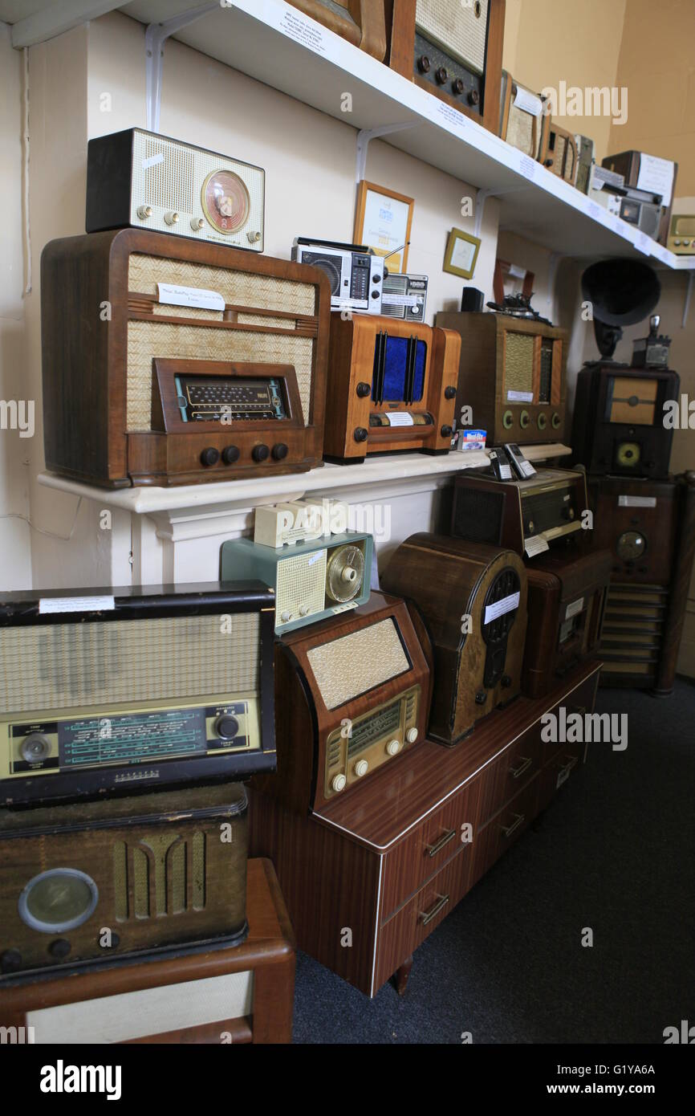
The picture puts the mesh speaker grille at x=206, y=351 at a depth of 1.64 metres.
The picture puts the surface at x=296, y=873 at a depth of 1.90 metres.
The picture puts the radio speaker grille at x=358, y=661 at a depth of 1.90 metres.
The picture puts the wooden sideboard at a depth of 1.84 metres.
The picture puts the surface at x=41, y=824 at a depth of 1.46 metres.
